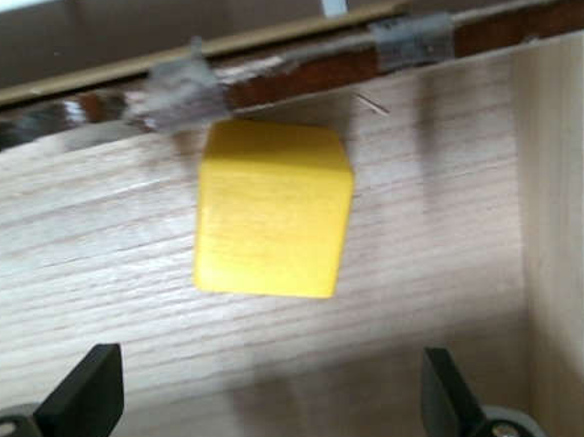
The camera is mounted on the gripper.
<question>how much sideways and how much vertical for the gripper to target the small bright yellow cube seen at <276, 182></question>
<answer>left: 0.000 m and up: 0.057 m</answer>
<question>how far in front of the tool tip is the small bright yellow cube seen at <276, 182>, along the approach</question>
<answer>0.008 m</answer>
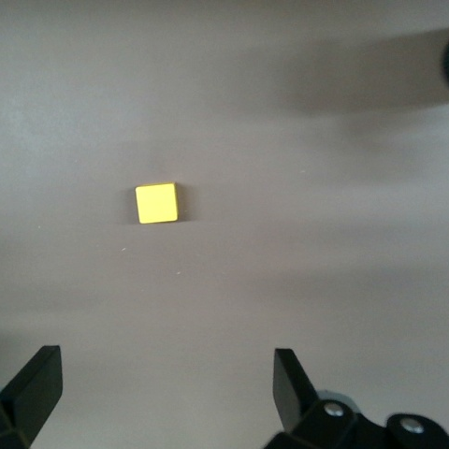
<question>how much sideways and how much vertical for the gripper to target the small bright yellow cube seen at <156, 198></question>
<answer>left: 0.037 m and up: 0.058 m</answer>
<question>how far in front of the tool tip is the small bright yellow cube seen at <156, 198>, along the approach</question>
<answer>0.328 m</answer>
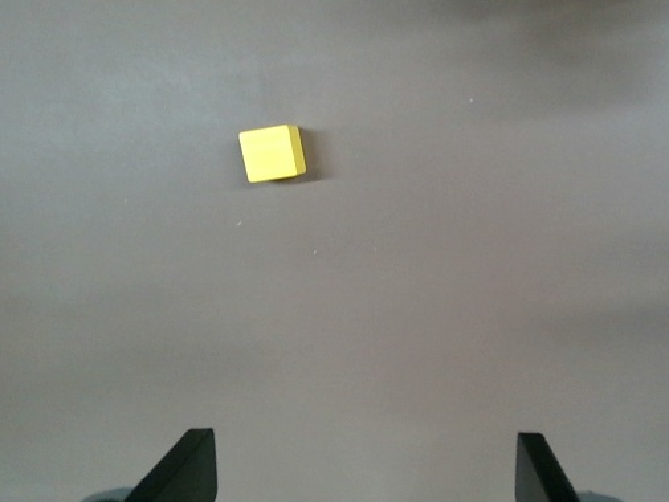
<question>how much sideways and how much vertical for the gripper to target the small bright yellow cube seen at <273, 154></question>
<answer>left: 0.115 m and up: 0.122 m</answer>
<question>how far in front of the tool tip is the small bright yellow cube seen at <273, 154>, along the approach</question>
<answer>0.359 m</answer>
